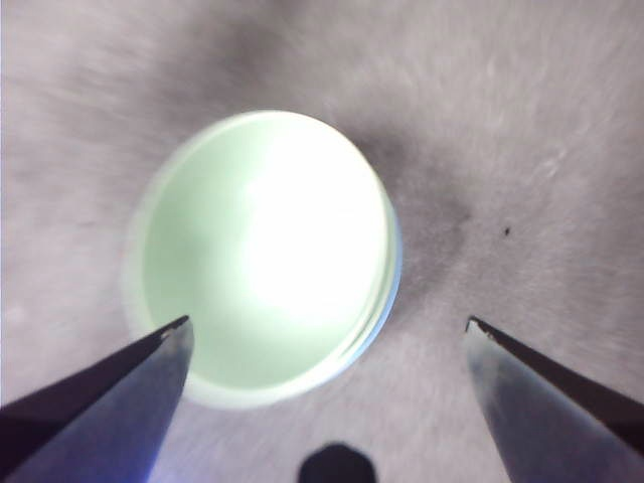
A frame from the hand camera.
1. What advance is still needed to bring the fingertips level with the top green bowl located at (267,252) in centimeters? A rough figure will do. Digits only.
16
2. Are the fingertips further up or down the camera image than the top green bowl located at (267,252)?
down
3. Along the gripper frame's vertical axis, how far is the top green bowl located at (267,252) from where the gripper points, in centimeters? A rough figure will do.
down by 4
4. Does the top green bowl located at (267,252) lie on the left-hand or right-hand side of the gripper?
left
